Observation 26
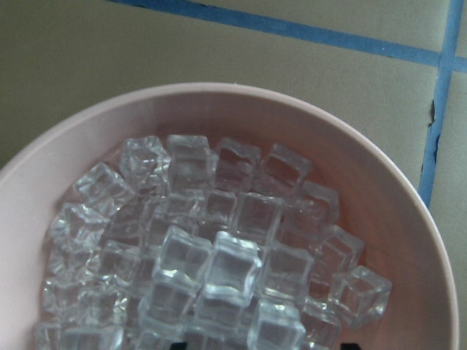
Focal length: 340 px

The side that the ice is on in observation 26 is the right.
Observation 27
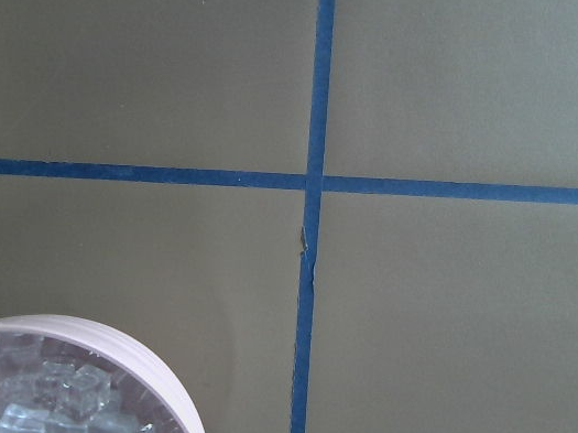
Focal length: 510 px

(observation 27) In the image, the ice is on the left.
